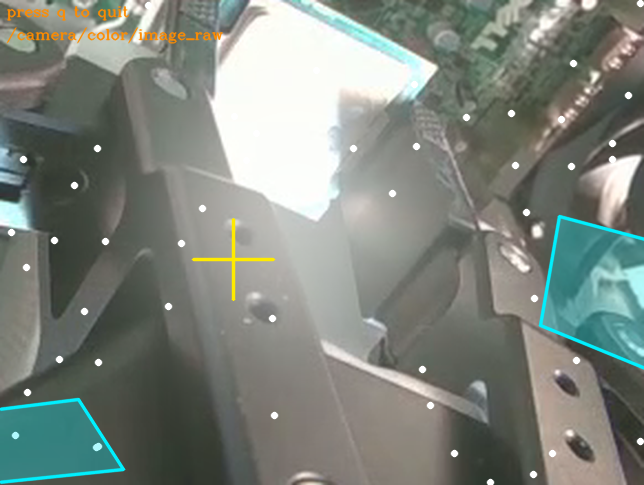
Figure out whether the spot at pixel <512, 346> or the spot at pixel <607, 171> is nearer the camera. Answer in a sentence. That's the spot at pixel <512, 346>.
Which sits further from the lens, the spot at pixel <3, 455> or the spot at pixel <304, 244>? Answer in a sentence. The spot at pixel <304, 244> is the more distant one.
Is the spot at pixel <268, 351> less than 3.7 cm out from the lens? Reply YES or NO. NO
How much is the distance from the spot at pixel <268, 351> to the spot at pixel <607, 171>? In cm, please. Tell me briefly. approx 19 cm
